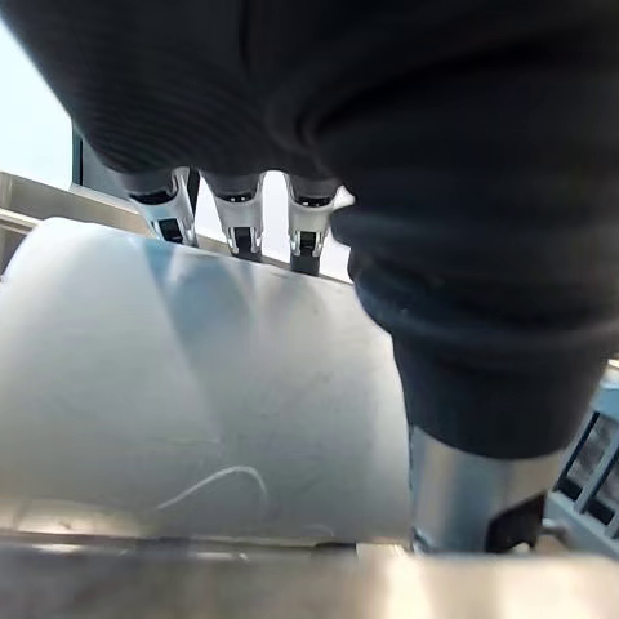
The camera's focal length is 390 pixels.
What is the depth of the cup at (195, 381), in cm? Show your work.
Real span ≈ 7.2 cm
Edge pixels: (181, 536), (207, 251)
Span in the image = sqrt((207 - 181)^2 + (536 - 251)^2) = 286 px
Distance from the camera = focal length * real span / span in the image = 390 * 7.2 / 286 = 9.8 cm
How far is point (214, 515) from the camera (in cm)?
9.3
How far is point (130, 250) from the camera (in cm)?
10.2
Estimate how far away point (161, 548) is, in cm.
9.3
